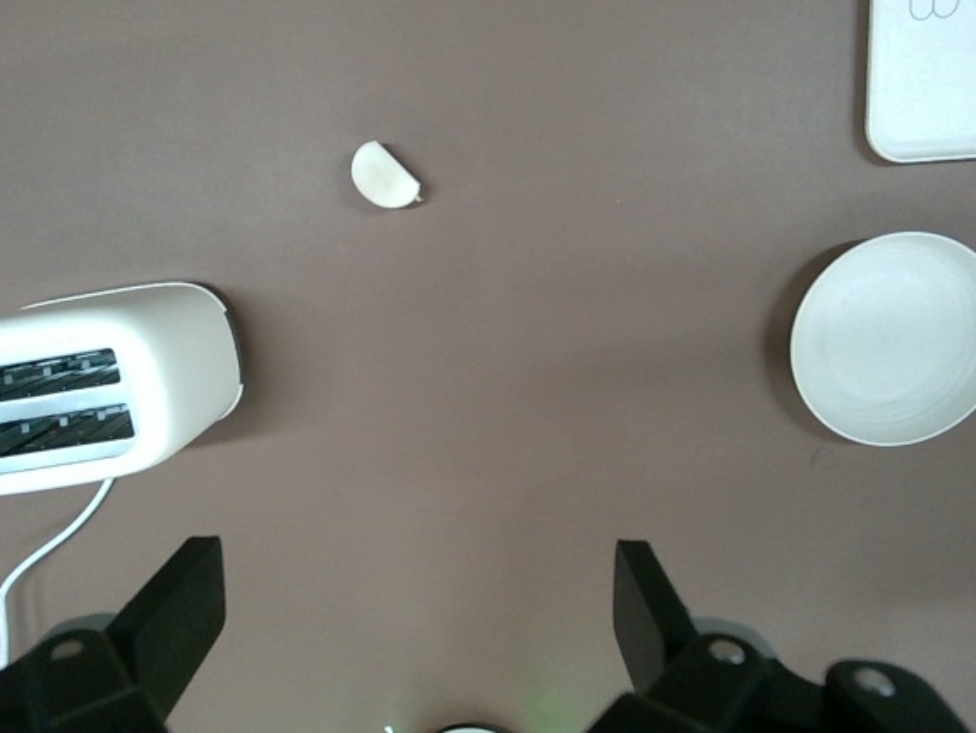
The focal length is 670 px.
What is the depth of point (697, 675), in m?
0.099
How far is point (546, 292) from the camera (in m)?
0.621
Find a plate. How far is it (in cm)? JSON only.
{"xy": [897, 325], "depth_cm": 61.8}
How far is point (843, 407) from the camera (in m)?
0.626
